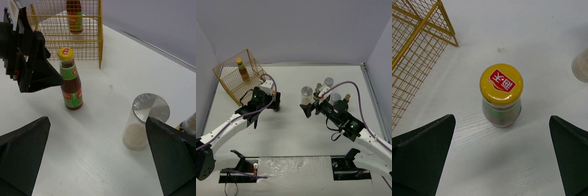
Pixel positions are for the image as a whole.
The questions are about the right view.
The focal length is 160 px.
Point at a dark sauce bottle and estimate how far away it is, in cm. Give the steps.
Position in the image: (502, 94)
Edges: (482, 95), (520, 95)
Apparent size = 520 − 482 = 38 px
Physical size ≈ 2.8 cm
Distance = focal length × physical size / apparent size = 160 × 2.8 / 38 = 11.8 cm
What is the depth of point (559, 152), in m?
0.123
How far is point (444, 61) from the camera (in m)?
0.316
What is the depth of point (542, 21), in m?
0.344
